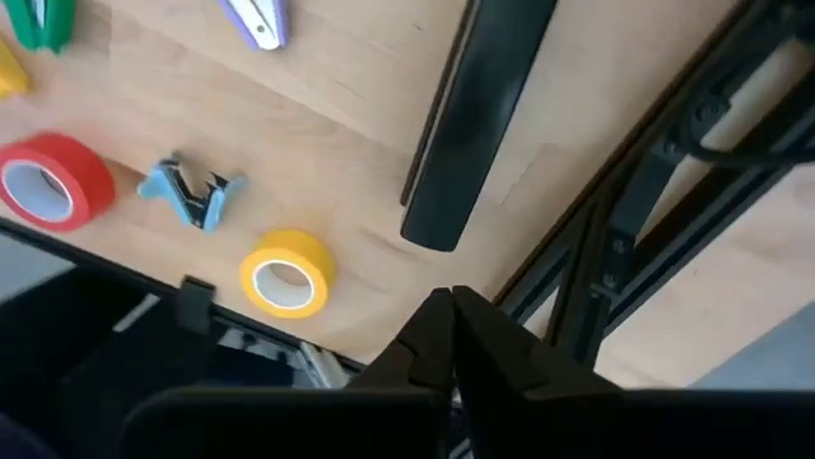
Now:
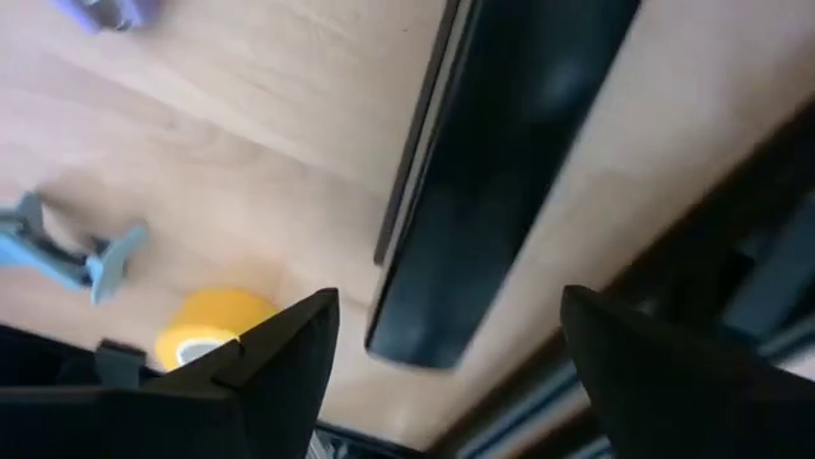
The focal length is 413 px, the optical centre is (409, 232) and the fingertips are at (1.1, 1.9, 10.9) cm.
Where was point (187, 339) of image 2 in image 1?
[267, 259]
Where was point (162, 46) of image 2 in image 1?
[286, 60]
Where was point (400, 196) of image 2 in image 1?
[423, 150]
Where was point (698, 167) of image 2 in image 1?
[598, 145]
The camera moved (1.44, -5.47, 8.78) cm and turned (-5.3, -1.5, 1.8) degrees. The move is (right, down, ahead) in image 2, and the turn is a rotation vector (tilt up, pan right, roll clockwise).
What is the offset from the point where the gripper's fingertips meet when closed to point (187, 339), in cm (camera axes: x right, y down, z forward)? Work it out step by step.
Match in image 1: (267, 259)
Lens distortion: small
With the camera's turn undone = (267, 259) rotated by (5.3, 1.5, -1.8) degrees = (280, 225)
Disparity in y = 225 - 339 = -114 px
Pixels from centre = 225 - 232 = -7 px
Depth = (focal length * move down - pixels from centre * move ahead) / disparity = (413 * (-5.47) - (-7) * 8.78) / (-114) = (-2259.11 - (-61.46)) / (-114) = -2197.65 / (-114) = 19.3 cm
Right of the camera = (x - centre x) * depth / focal length = (187 - 409) * 19.3 / 413 = -10.4 cm
Down from the camera = (y - centre y) * depth / focal length = (339 - 232) * 19.3 / 413 = 5.0 cm
Offset = (right, down, depth) - fingertips = (-10.4, 5.0, 19.3) - (1.1, 1.9, 10.9) = (-11.5, 3.1, 8.4) cm
Between the fingers? no
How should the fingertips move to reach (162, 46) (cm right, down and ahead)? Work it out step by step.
Match in image 1: (286, 60)
Lens distortion: small
With the camera's turn undone = (286, 60) rotated by (5.3, 1.5, -1.8) degrees = (286, 19)
Disparity in x = 286 - 162 = 124 px
Pixels from centre = 286 - 409 = -123 px
Depth = (focal length * move right - pixels from centre * move ahead) / disparity = (413 * 1.44 - (-123) * 8.78) / 124 = (594.72 - (-1079.94)) / 124 = 1674.66 / 124 = 13.5 cm
Right of the camera ~ -8.2 cm
Down from the camera ~ -6.2 cm
Offset = (right, down, depth) - fingertips = (-8.2, -6.2, 13.5) - (1.1, 1.9, 10.9) = (-9.3, -8.1, 2.6) cm
Between the fingers? no
